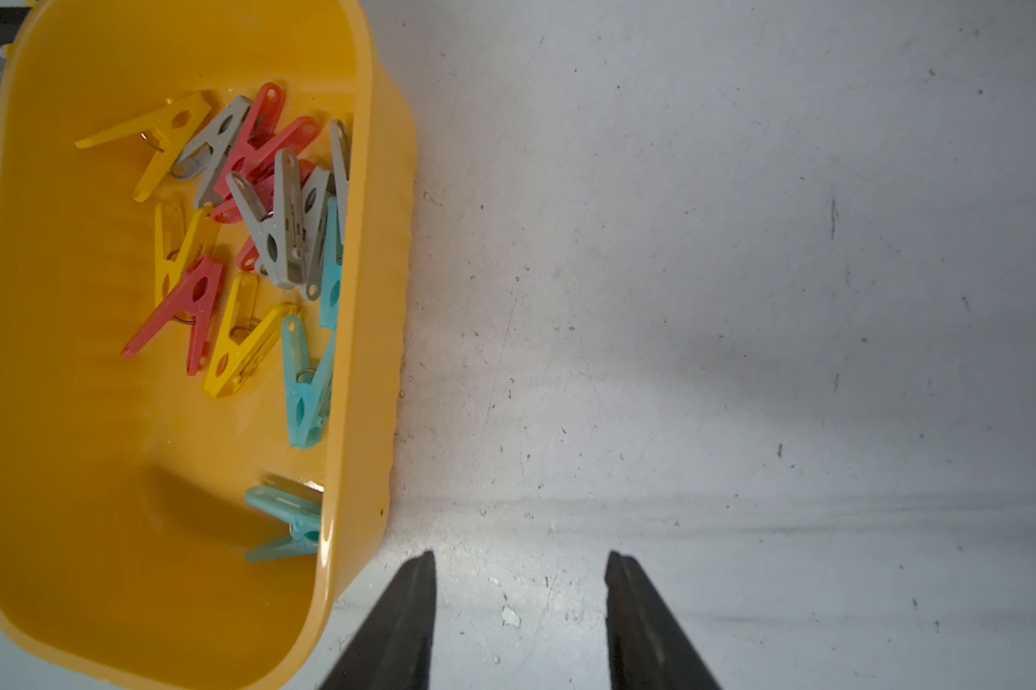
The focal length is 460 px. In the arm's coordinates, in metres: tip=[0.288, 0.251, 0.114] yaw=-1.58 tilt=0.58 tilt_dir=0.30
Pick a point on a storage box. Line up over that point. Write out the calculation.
Storage box: pixel (393, 268)
Where the gripper would land: (571, 472)
Gap right in the image ≈ -0.068 m
Gap up in the image ≈ 0.077 m
Image right, in the arm's axes = (cos(yaw), sin(yaw)) = (cos(-1.58), sin(-1.58)) = (-0.009, -1.000)
Image up, in the arm's axes = (-sin(yaw), cos(yaw)) = (1.000, -0.009)
Move = gap right × image right + gap up × image up = -0.068 × (-0.009, -1.000) + 0.077 × (1.000, -0.009) = (0.078, 0.067) m
Target = tip + move = (0.288, 0.251) + (0.078, 0.067) = (0.366, 0.318) m
Length of the move = √(0.078² + 0.067²) = 0.103 m
Lined up before the move (within 0.02 m)? 0.103 ≥ 0.02, so no
